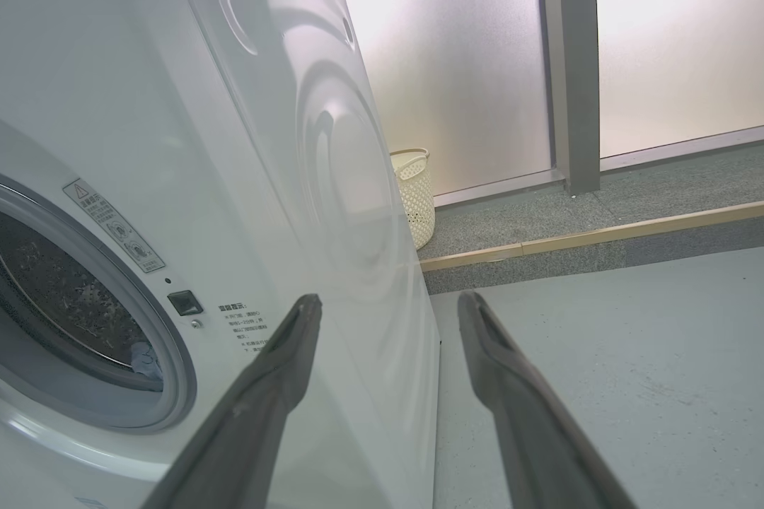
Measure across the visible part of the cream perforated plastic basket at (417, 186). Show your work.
Real span ≈ 25.2 cm
Edges: (408, 149), (430, 237)
Apparent span = sqrt((430 - 408)^2 + (237 - 149)^2) = 91 px
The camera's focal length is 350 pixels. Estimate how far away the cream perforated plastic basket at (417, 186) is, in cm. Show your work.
Depth = focal length * real span / apparent span = 350 * 25.2 / 91 = 96.9 cm
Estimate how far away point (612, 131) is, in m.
1.030
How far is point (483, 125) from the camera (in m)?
1.060
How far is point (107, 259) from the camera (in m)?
0.271
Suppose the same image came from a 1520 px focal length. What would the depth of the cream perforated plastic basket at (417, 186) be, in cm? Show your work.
Depth = focal length * real span / apparent span = 1520 * 25.2 / 91 = 420.9 cm
